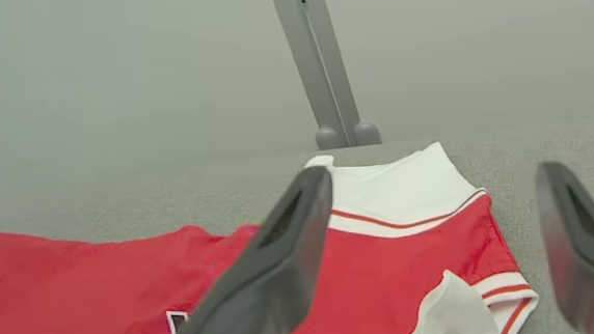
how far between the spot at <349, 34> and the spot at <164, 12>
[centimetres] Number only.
29.3
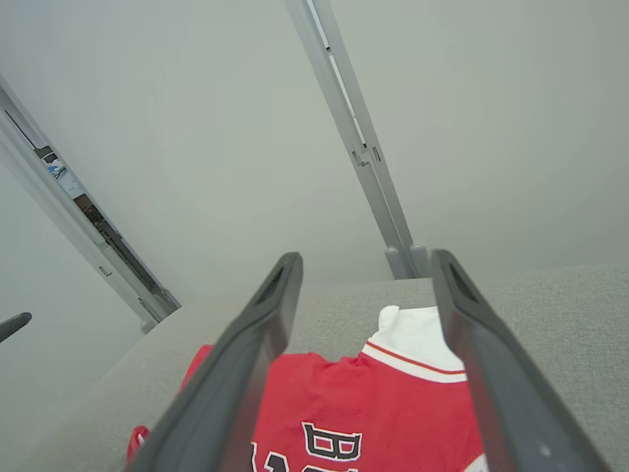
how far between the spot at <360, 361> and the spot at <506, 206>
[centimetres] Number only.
49.2
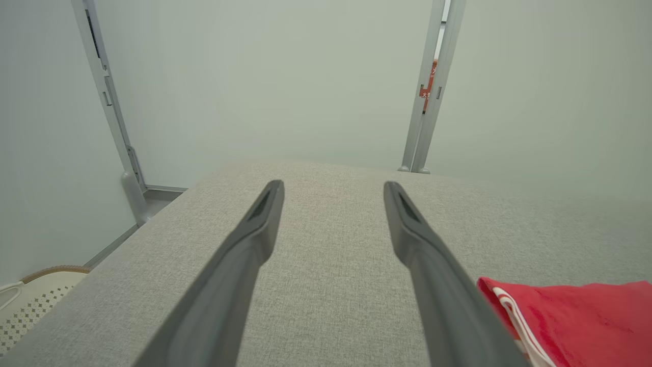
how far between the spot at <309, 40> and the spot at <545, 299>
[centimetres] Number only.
74.0
